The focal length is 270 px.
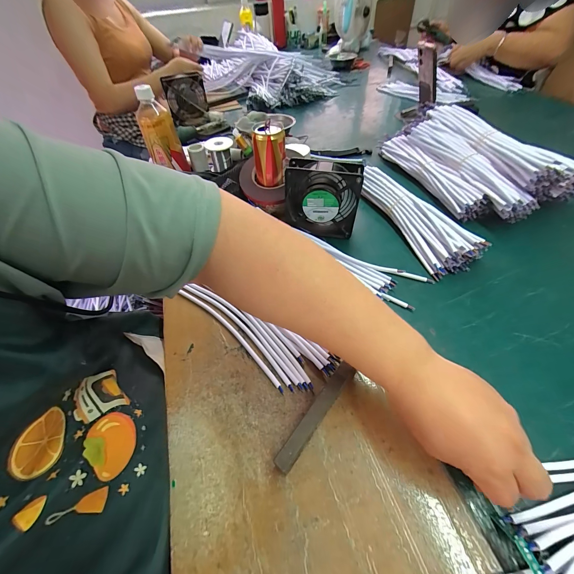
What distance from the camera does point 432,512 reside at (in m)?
0.24

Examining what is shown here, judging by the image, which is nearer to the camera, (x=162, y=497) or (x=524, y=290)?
(x=162, y=497)

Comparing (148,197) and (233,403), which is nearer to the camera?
(148,197)

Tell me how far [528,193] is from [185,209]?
57.0 cm

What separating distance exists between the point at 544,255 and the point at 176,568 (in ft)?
2.06

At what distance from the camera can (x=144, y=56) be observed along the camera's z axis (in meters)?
1.04

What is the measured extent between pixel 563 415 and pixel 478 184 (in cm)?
38.9

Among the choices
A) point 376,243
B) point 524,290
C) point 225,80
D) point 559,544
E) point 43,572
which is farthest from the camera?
point 225,80

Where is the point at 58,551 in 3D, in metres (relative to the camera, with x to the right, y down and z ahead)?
(-0.147, 0.170, 0.172)

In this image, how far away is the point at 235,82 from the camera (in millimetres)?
1100

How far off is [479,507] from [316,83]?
117.3 cm

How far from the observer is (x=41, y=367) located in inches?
7.06

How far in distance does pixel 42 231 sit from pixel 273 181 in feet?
1.33

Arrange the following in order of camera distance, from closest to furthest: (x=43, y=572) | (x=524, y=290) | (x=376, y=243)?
(x=43, y=572), (x=524, y=290), (x=376, y=243)

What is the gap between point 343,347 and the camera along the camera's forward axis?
236 millimetres

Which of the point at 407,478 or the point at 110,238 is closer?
the point at 110,238

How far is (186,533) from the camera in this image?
0.24 meters

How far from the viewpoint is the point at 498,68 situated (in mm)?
997

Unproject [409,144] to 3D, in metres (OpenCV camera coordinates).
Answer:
(0.276, -0.320, 0.602)

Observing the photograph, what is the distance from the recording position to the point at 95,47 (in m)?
0.88

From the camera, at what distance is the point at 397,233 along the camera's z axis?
0.49 meters

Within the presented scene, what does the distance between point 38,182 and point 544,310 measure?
55.0 cm

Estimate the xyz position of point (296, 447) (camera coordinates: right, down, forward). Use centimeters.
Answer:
(0.9, 15.2, 25.3)
